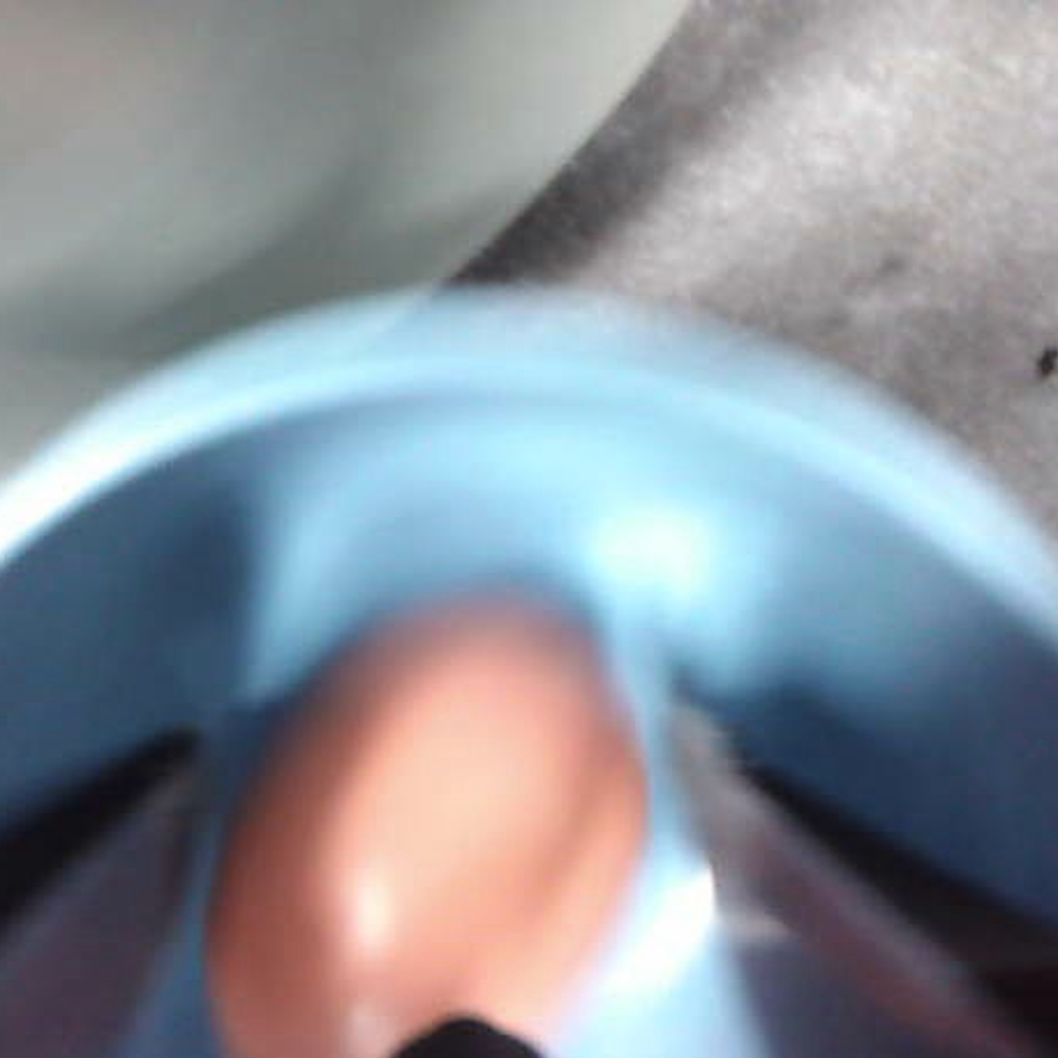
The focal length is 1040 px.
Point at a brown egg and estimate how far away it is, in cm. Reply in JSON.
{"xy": [435, 844], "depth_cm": 10.8}
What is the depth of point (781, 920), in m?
0.106
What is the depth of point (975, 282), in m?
0.143
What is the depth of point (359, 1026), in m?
0.106
